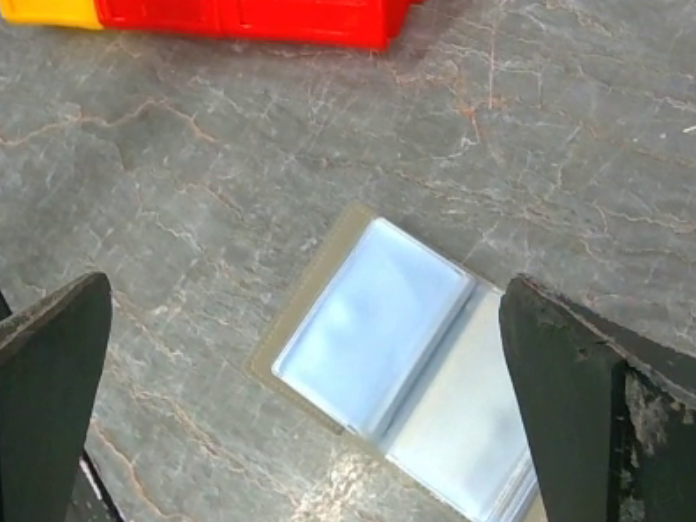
**Estimate how far the spot at (97, 101) lies from the spot at (432, 94) in the physical scene. No need to be exact.**
roughly 27 centimeters

**Measure the spot at (57, 96) to the spot at (166, 117), straight line. No need to be exact.**
roughly 12 centimeters

**Estimate the camera's range to the spot at (166, 117). No need to be exact.**
roughly 48 centimeters

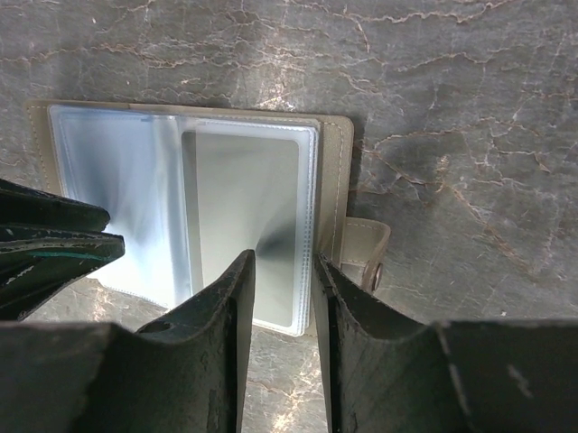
**Estimate how far the spot at (557, 27) lies from the spot at (425, 198) in the physical scene. No need to be exact.**
roughly 7 centimeters

**Measure the spot at (183, 146) to the spot at (491, 234), straight line. No need to be exact.**
roughly 13 centimeters

**Estimate the camera's range to the spot at (425, 198). No need to be exact.**
roughly 14 centimeters

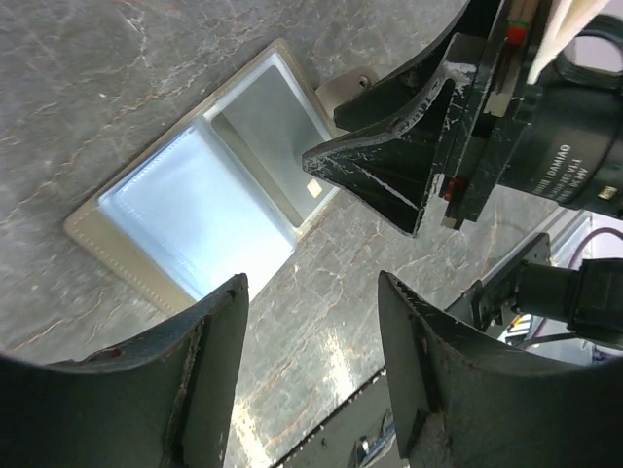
**Estimate how far the spot at (489, 253) lies from the spot at (289, 150) in the physical scene. No need to be exact.**
roughly 30 centimeters

**Measure the spot at (205, 313) to the spot at (478, 32), straight line. No need to be exact.**
roughly 17 centimeters

**Estimate the camera's range to the spot at (323, 277). No need to be exact.**
roughly 28 centimeters

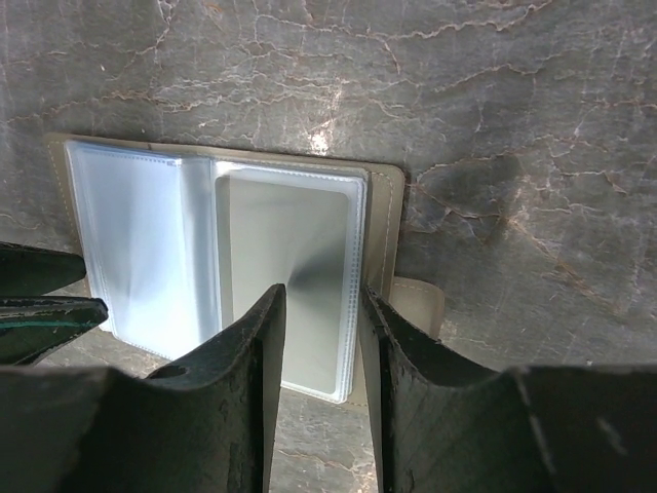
**Estimate how far the spot at (186, 234) lies from the spot at (638, 285) in the physical scene. No need to be exact.**
roughly 16 centimeters

**Measure the spot at (265, 222) to the spot at (133, 189), straight line. No need to be exact.**
roughly 6 centimeters

**Estimate the camera's range to the spot at (265, 222). No need to be exact.**
roughly 15 centimeters

